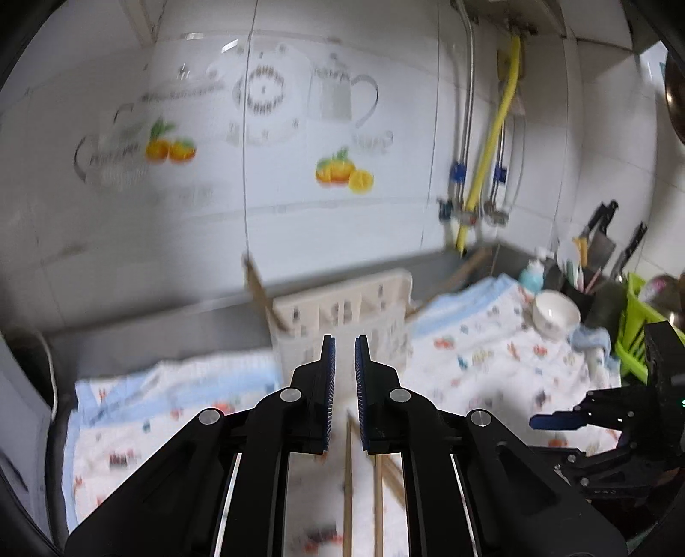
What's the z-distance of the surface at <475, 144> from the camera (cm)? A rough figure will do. 47 centimetres
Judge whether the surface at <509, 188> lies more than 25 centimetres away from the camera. Yes
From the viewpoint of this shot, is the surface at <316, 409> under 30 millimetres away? No
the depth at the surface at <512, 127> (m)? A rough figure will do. 0.51 metres
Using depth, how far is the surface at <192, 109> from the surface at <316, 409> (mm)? 327 millimetres
